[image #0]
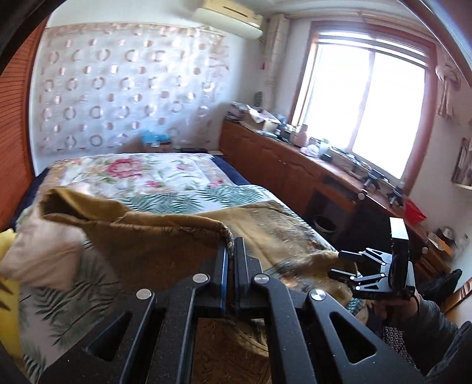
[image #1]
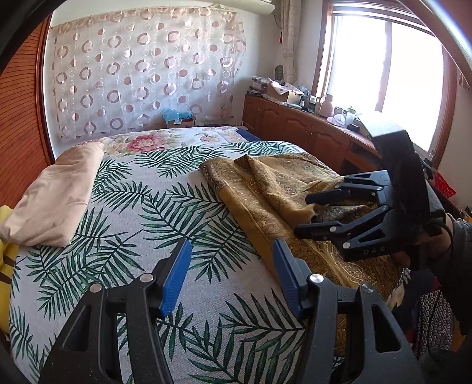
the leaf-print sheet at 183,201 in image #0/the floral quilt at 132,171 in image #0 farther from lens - the floral quilt
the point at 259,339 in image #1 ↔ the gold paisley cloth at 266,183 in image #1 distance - 22 centimetres
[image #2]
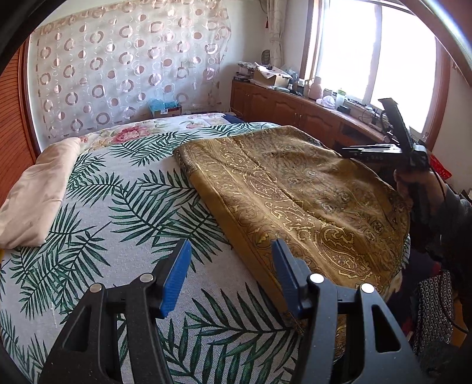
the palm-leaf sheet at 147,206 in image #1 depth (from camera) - 23 centimetres
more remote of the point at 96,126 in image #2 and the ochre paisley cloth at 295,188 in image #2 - the point at 96,126 in image #2
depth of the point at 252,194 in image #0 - 52 centimetres
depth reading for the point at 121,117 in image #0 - 148 centimetres
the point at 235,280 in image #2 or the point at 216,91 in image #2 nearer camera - the point at 235,280 in image #2
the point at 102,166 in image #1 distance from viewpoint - 30 centimetres
